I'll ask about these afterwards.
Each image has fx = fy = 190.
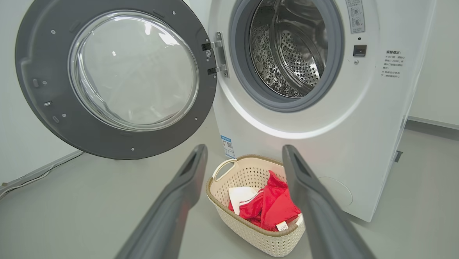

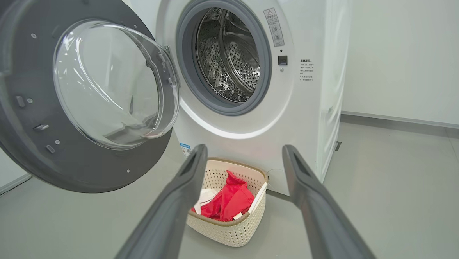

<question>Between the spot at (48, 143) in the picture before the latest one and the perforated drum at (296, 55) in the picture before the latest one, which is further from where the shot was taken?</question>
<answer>spot at (48, 143) in the picture before the latest one</answer>
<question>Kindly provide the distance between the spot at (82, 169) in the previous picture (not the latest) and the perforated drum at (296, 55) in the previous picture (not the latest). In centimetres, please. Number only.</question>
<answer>125.5</answer>
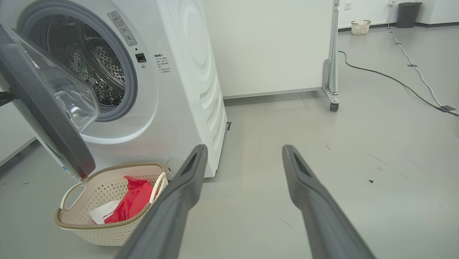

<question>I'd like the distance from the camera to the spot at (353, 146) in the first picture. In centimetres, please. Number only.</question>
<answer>43.1</answer>
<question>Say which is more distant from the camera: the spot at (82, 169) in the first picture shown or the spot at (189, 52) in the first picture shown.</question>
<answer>spot at (82, 169) in the first picture shown</answer>
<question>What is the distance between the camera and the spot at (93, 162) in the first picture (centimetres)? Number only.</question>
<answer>116.0</answer>
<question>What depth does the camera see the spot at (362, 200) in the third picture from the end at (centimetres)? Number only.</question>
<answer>47.0</answer>
